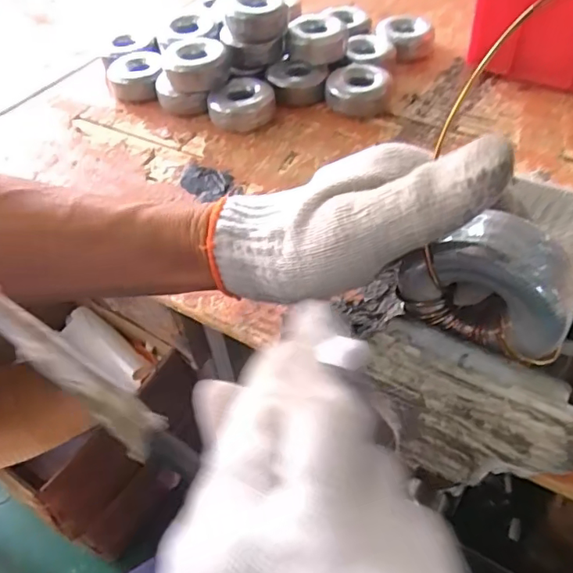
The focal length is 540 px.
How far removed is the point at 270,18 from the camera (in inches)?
22.84

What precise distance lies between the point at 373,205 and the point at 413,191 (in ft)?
0.055

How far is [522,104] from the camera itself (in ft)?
1.924

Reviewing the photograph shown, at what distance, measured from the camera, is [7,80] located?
28.21 inches

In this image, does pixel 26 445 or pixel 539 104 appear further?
pixel 26 445

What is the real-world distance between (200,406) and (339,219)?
0.090 m

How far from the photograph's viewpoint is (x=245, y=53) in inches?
23.77

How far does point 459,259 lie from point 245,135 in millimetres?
410

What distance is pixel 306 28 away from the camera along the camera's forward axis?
60.9cm

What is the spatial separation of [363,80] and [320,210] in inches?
16.58

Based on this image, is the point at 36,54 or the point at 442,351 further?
the point at 36,54

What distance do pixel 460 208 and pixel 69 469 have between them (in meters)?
0.833

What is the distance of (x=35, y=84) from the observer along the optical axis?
700 millimetres

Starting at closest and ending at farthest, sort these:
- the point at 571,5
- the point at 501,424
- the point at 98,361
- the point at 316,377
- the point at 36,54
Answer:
the point at 316,377
the point at 501,424
the point at 571,5
the point at 36,54
the point at 98,361

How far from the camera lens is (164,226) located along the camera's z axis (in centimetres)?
25.3

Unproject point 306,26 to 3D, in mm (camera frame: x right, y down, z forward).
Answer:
(23, -294, 609)

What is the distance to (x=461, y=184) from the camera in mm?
183

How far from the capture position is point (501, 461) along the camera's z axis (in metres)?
0.230

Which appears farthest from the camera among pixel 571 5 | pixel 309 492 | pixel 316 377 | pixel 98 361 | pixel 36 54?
pixel 98 361

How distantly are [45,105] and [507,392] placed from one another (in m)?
0.649

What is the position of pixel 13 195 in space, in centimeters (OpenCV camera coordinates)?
(-13.2, -4.4, 26.0)

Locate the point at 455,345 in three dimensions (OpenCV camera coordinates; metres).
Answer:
(0.078, 0.027, 0.247)
